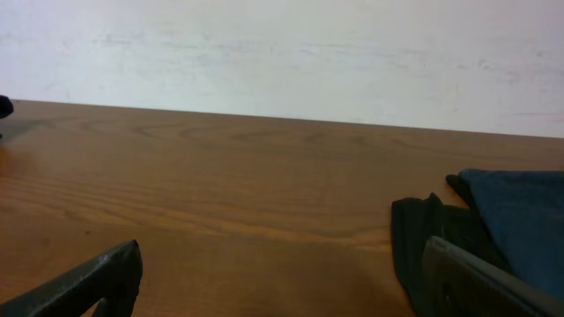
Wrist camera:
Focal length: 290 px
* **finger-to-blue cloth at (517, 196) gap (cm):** 39.0
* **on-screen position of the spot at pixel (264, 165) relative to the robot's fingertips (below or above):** above
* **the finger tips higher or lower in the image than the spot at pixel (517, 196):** lower
